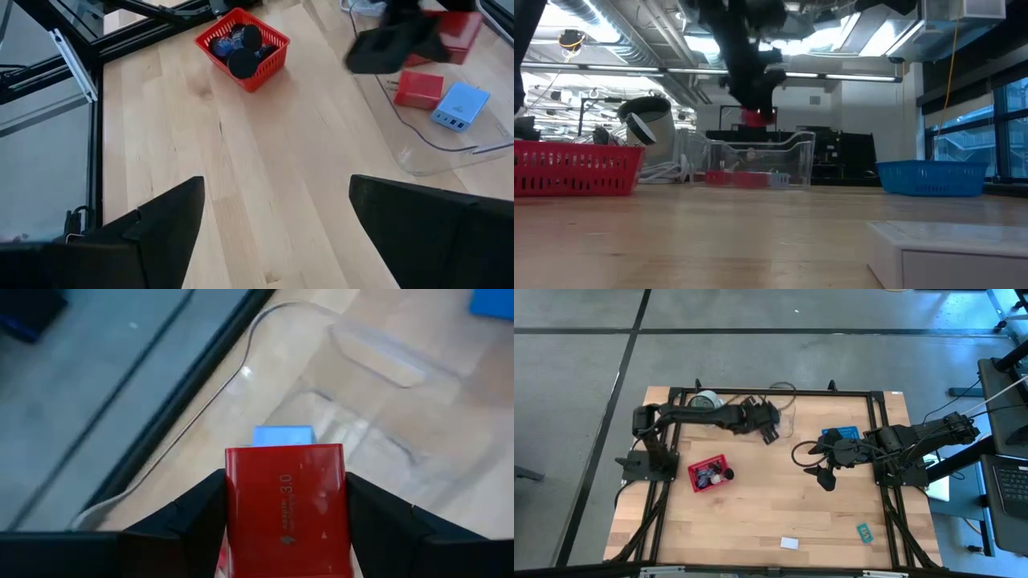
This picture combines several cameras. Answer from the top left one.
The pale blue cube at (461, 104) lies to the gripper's right.
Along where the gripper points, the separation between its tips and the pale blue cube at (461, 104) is 25.4 centimeters.
